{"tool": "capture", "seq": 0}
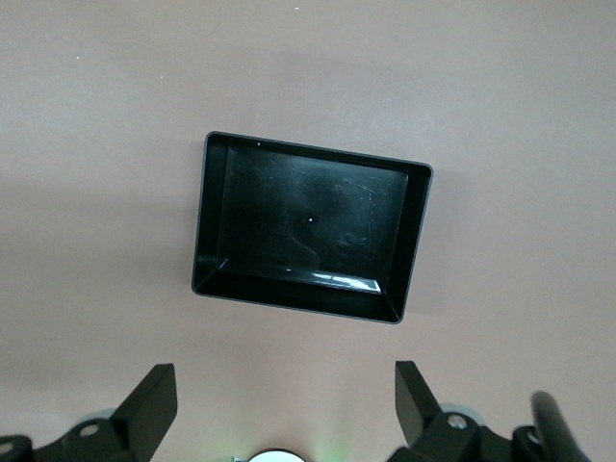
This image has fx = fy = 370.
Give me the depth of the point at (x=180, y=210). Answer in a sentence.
The distance from the camera to the point at (x=180, y=210) comes out to 63.8 centimetres.
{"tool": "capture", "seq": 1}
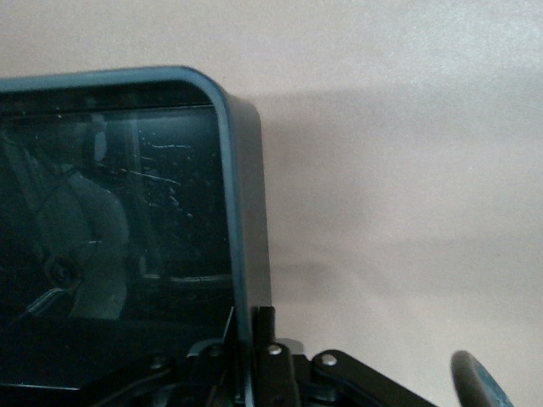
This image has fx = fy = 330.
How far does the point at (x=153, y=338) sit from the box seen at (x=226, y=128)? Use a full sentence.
The box seen at (x=226, y=128) and the point at (x=153, y=338) are 18.8 centimetres apart.
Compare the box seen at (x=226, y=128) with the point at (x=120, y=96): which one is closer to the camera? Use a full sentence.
When the box seen at (x=226, y=128) and the point at (x=120, y=96) are compared by distance to the camera, the closer is the box seen at (x=226, y=128).
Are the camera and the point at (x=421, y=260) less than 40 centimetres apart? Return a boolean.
True
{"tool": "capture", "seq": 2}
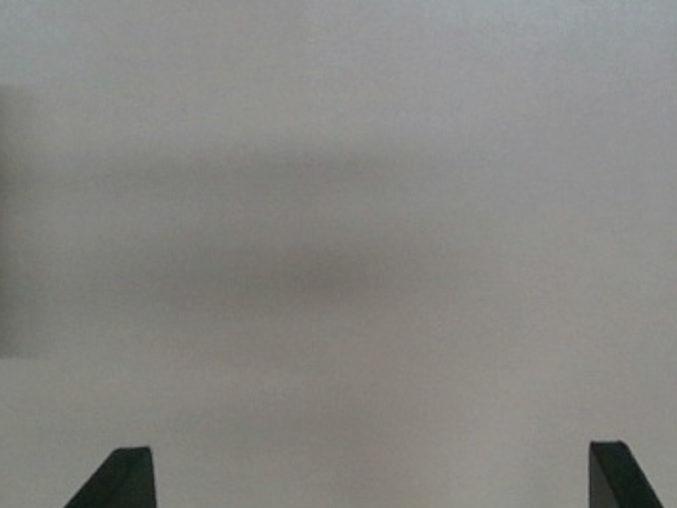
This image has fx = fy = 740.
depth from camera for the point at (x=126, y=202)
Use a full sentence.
Relative to the camera, the point at (x=126, y=202) sits at a depth of 67.8 centimetres.
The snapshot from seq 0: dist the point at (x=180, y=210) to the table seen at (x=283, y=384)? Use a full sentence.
A string stretched from the point at (x=180, y=210) to the table seen at (x=283, y=384) would measure 37.0 centimetres.
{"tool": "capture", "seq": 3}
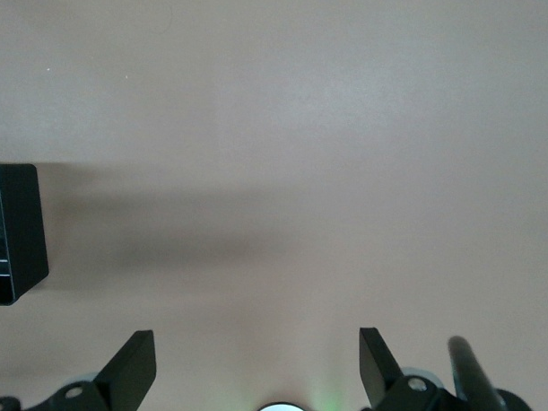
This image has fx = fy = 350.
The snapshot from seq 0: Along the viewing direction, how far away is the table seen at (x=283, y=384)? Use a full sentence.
The scene depth at the table seen at (x=283, y=384) is 69.3 centimetres.
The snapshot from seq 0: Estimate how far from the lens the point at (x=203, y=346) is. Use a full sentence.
Seen from the camera, the point at (x=203, y=346) lies at a depth of 68.5 centimetres.
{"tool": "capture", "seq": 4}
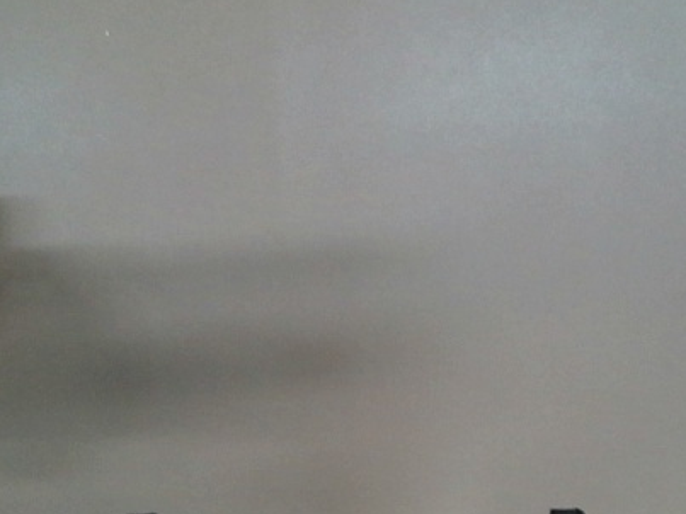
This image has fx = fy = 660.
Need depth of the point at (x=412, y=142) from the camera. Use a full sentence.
The camera sees the point at (x=412, y=142) at a depth of 61.9 centimetres.
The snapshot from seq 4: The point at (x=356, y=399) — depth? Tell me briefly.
The point at (x=356, y=399) sits 66.8 centimetres from the camera.
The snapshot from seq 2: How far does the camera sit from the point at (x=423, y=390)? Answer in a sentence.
The distance from the camera to the point at (x=423, y=390) comes out to 69.3 centimetres.
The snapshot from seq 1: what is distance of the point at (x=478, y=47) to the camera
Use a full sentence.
The camera sees the point at (x=478, y=47) at a depth of 15.9 centimetres.
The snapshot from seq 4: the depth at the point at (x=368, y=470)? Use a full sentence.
Along the camera's viewing axis, the point at (x=368, y=470) is 68.0 centimetres out.
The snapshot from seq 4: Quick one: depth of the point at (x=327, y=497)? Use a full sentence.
The range from the camera to the point at (x=327, y=497) is 69.0 centimetres.
